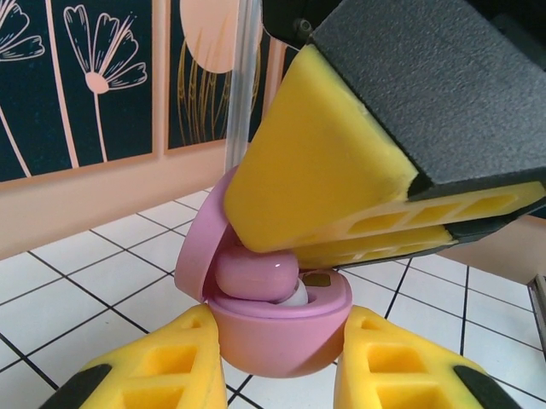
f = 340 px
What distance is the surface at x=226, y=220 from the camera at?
~79 millimeters
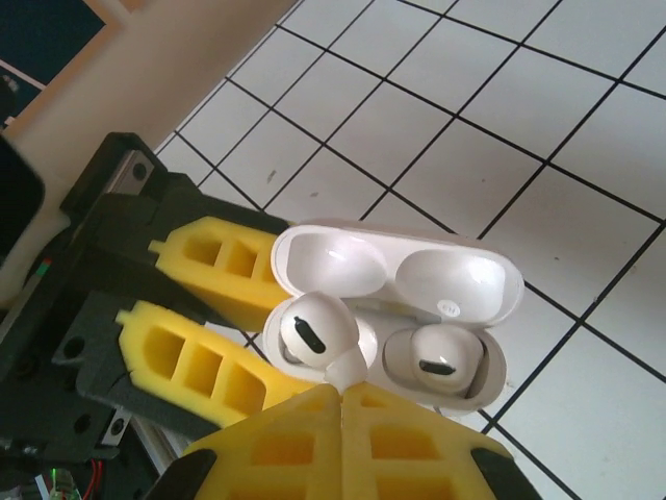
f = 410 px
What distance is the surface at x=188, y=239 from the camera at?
~115 millimeters
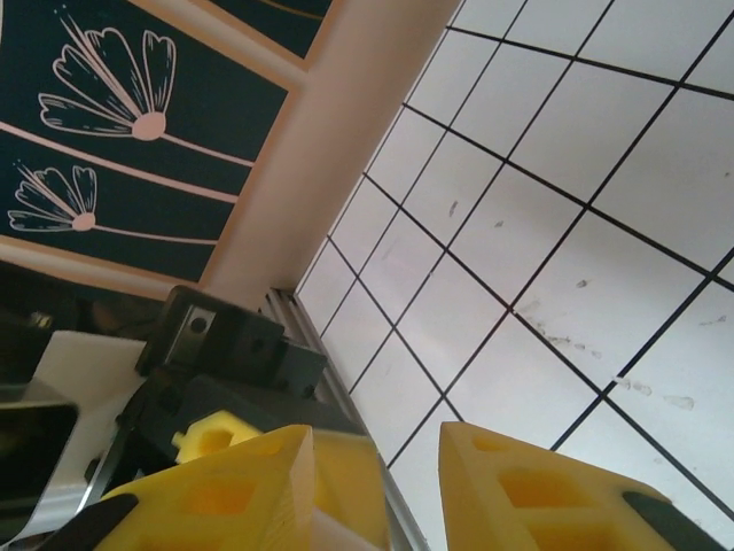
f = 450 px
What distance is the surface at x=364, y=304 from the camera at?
~533 millimeters
